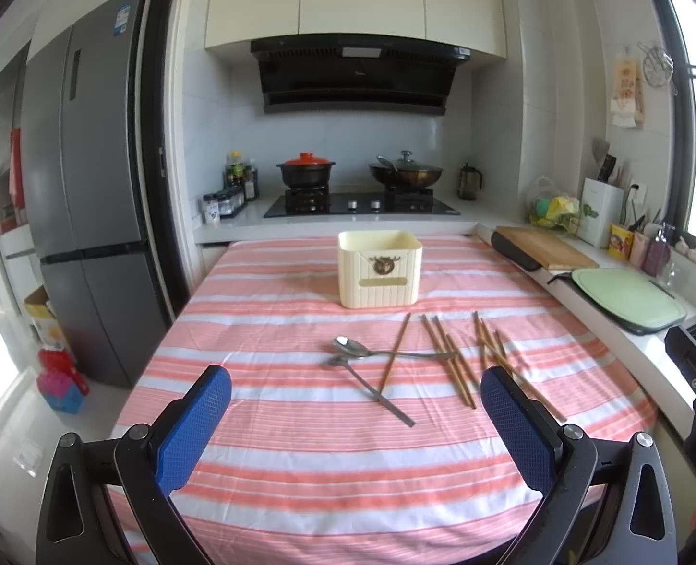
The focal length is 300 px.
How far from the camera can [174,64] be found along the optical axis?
2.047 feet

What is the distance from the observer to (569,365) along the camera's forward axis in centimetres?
40.4

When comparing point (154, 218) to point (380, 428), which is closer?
point (380, 428)

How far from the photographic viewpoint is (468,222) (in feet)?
3.288

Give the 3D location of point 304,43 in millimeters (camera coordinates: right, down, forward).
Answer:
(-172, -909, 851)

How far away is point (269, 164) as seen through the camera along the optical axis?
1.391m

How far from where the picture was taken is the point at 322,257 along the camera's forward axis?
83.5 cm

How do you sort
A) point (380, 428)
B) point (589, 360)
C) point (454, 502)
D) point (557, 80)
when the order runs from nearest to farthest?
point (454, 502) → point (380, 428) → point (589, 360) → point (557, 80)

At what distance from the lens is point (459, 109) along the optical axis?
4.318ft

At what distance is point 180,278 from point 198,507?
0.886 meters

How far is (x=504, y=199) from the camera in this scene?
45.38 inches

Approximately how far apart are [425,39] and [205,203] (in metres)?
1.064

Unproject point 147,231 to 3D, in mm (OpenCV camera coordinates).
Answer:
(-709, -179, 865)

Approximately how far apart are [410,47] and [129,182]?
115.9 cm

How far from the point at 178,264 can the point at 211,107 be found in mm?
677

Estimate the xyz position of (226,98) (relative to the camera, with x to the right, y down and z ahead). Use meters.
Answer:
(-0.595, -0.897, 1.154)

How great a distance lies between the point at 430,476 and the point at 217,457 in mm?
252

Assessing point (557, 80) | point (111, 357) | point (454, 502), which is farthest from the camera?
point (111, 357)

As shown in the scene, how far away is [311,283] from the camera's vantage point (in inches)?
27.21

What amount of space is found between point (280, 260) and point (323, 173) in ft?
1.715

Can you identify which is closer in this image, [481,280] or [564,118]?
[481,280]

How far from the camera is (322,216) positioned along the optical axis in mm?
1042
